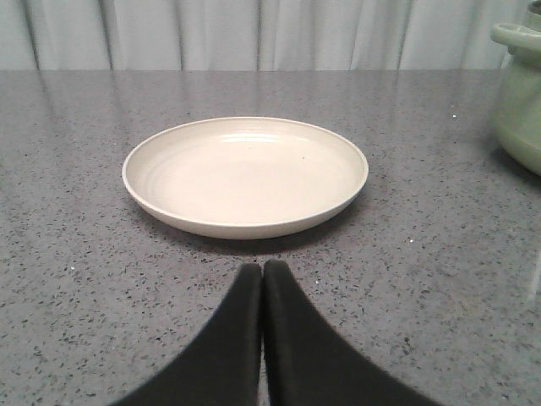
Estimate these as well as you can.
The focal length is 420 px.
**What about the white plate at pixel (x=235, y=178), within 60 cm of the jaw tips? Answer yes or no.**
yes

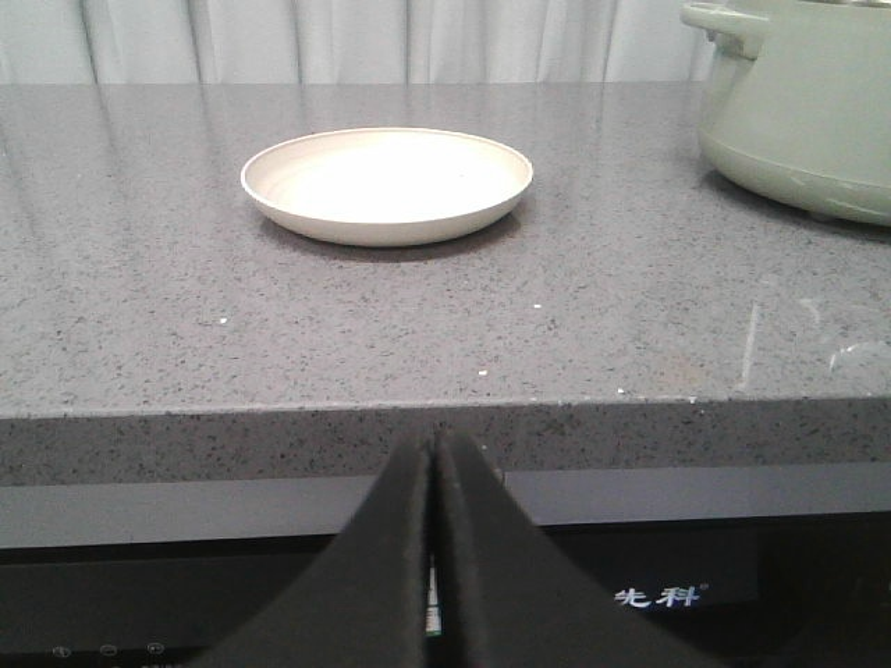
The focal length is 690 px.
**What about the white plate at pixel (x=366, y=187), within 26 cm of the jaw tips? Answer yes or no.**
no

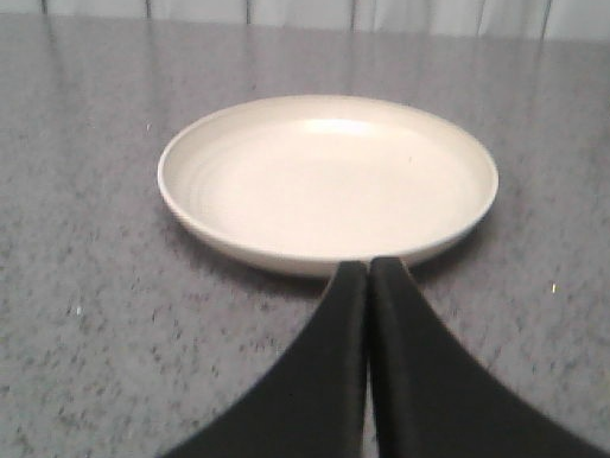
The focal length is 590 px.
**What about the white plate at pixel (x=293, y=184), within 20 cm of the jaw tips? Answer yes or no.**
no

